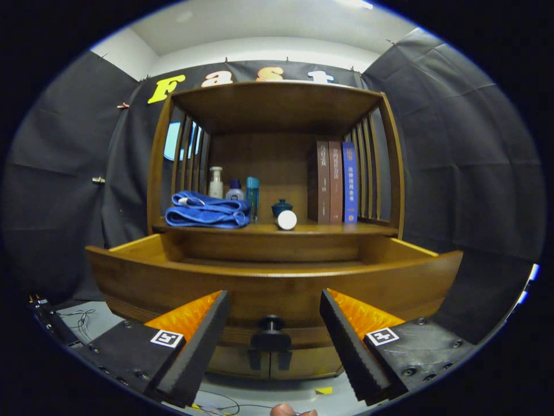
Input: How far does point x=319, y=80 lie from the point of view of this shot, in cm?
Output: 111.6 centimetres
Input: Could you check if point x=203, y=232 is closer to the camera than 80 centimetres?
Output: Yes
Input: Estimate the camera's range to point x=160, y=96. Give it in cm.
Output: 100.7 centimetres
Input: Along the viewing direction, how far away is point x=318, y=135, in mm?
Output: 693 millimetres
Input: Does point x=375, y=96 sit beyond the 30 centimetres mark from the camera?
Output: Yes
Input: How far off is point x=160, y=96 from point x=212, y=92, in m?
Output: 1.185 metres
